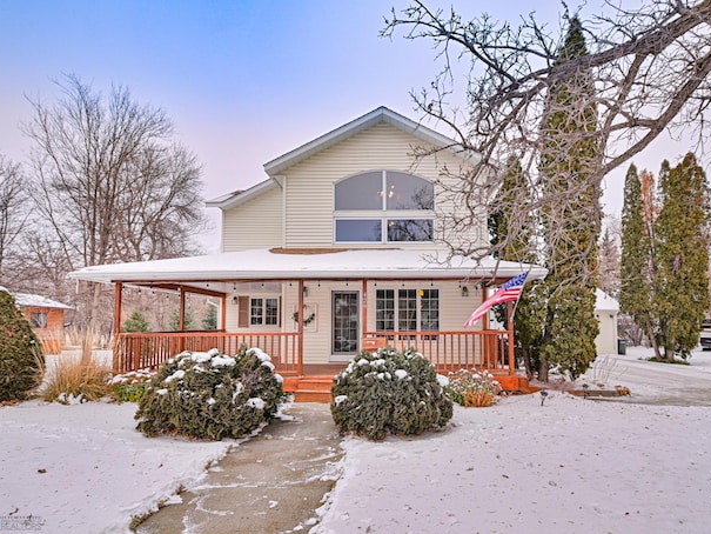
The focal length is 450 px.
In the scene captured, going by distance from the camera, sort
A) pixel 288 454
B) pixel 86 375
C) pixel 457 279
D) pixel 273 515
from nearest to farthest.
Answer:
1. pixel 273 515
2. pixel 288 454
3. pixel 86 375
4. pixel 457 279

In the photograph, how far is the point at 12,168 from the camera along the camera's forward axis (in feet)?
73.3

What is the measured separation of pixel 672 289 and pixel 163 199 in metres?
24.3

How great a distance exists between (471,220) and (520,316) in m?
7.19

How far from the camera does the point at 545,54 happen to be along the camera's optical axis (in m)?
3.77

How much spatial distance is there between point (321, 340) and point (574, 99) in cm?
884

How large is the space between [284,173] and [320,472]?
8630 mm

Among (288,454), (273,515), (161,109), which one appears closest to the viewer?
(273,515)

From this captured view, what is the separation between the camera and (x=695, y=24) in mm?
3336

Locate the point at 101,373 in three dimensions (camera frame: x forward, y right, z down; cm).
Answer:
(872, -499, 209)

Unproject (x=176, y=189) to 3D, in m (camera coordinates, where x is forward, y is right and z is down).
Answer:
(24.92, -10.02, -4.31)

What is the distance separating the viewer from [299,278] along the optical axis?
31.1 feet

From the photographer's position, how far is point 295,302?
467 inches

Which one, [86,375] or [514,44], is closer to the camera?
[514,44]

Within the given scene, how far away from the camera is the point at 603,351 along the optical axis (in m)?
22.0

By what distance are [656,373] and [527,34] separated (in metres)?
14.3

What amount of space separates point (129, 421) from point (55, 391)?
7.76 feet

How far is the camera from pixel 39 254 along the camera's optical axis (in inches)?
891

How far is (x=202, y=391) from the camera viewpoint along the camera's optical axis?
6.22 m

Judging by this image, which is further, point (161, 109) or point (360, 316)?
point (161, 109)

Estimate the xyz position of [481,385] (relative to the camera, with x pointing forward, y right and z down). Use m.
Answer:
(8.76, 2.45, 2.30)

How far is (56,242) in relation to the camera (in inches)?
887
